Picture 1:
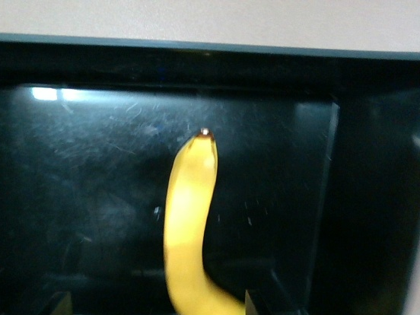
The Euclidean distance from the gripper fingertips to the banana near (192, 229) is 7 centimetres.
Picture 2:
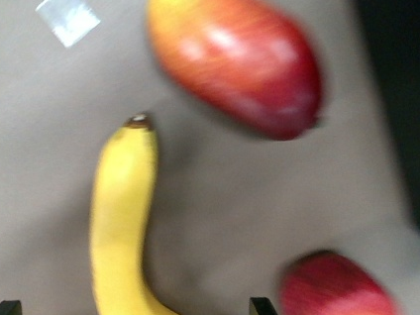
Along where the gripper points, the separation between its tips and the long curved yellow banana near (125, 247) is 7 centimetres.
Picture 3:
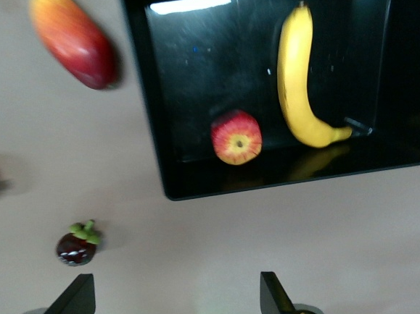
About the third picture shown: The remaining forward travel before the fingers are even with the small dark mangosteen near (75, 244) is 27 centimetres.
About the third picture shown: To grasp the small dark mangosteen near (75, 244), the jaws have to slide left.
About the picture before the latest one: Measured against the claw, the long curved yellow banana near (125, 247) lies left.
